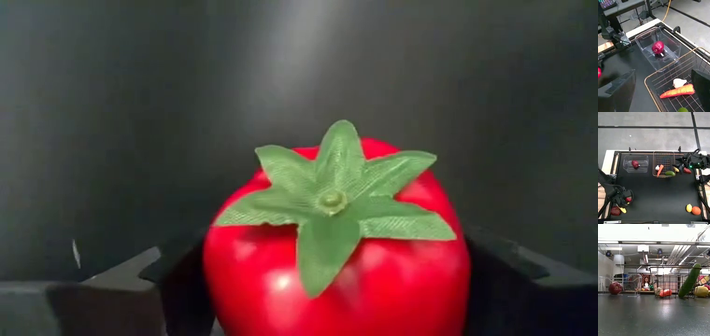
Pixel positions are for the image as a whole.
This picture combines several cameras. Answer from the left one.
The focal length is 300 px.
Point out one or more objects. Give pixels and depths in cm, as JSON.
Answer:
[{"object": "red toy tomato", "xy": [337, 252], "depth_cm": 6.1}]

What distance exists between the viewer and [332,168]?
0.077 meters

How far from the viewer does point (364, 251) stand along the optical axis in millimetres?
64

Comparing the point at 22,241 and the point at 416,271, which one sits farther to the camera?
the point at 22,241

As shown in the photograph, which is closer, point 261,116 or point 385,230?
point 385,230

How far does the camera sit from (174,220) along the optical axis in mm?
163

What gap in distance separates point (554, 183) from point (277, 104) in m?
0.194

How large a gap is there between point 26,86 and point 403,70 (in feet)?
0.657

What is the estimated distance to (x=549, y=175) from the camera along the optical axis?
0.201 metres

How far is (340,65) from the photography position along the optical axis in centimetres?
17.4

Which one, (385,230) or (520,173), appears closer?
(385,230)

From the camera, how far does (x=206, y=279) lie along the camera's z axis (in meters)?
0.075

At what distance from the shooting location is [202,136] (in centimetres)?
16.3

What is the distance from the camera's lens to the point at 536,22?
19.4 centimetres

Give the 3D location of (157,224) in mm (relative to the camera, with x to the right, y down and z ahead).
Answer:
(-77, 29, 161)

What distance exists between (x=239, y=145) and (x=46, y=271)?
11.7 centimetres

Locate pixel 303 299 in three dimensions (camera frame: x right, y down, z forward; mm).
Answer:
(0, 27, 62)

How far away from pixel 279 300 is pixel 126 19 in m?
0.162
